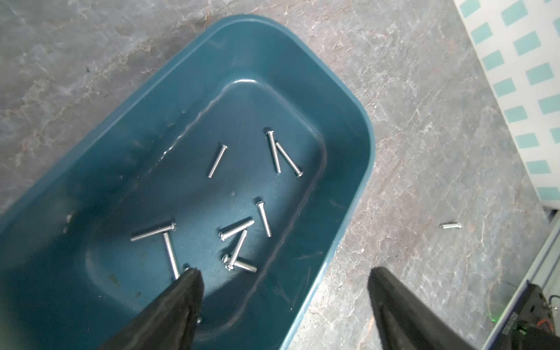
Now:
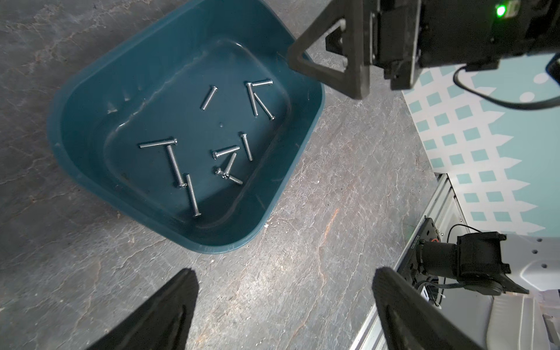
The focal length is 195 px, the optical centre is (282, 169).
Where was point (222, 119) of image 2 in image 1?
[234, 185]
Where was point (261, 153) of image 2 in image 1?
[284, 224]
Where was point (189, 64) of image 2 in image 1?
[193, 120]
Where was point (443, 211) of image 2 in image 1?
[557, 270]
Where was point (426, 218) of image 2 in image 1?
[529, 284]
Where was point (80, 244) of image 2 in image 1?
out of view
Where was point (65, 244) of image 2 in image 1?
out of view
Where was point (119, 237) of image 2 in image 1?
out of view
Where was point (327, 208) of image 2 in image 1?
hidden
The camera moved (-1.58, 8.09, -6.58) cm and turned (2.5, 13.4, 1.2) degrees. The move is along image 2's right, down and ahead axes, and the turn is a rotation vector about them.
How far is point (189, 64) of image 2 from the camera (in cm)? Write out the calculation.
Same point in image 1: (193, 120)
Lens distortion: small, but non-square pixels can throw off triangulation
Estimated depth ≈ 22.5 cm
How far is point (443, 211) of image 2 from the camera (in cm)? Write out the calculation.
Same point in image 1: (557, 270)
Lens distortion: small, but non-square pixels can throw off triangulation
Estimated depth ≈ 54.7 cm
